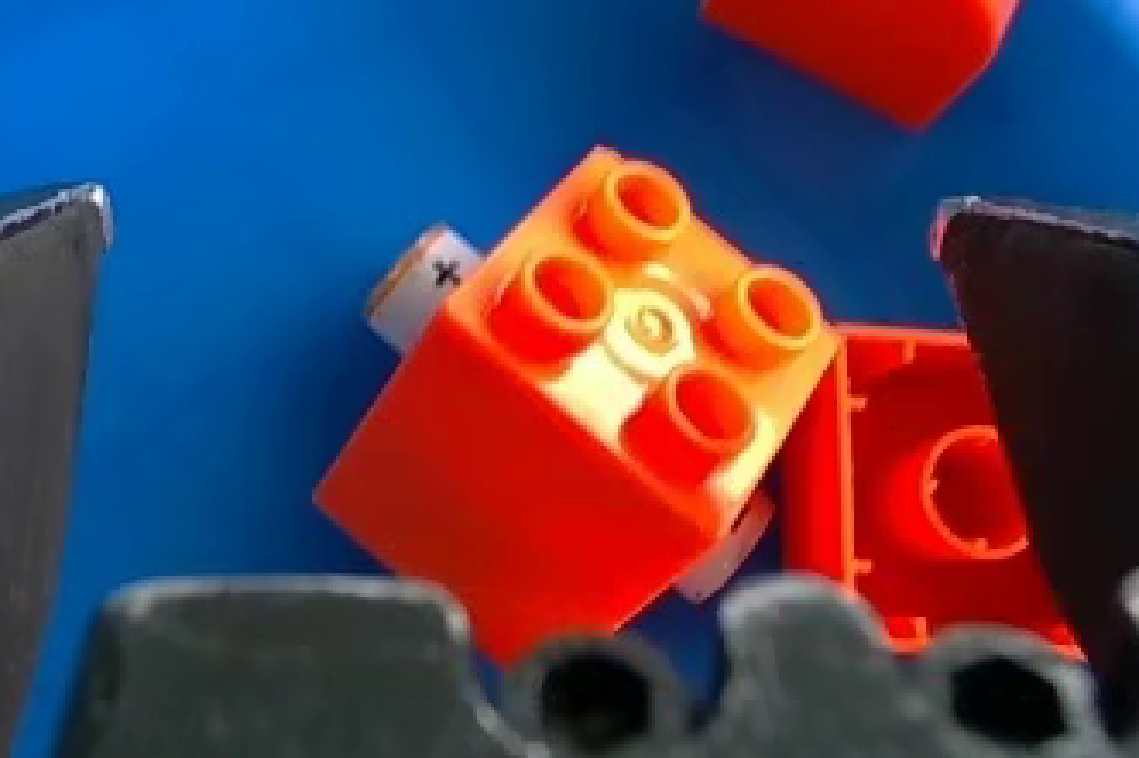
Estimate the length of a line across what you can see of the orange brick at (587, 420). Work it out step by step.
Real size ≈ 3.2 cm
Edge pixels: (436, 299), (728, 533)
Apparent size = √((728 − 436)² + (533 − 299)²) = 374 px
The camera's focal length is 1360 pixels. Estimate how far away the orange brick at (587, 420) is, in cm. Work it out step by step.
Depth = focal length × real size ÷ apparent size = 1360 × 3.2 ÷ 374 = 11.6 cm
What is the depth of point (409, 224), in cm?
15.8
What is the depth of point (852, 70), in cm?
15.6
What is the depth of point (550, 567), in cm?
12.6
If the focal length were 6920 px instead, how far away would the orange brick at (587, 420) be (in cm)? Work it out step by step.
Depth = focal length × real size ÷ apparent size = 6920 × 3.2 ÷ 374 = 59.2 cm
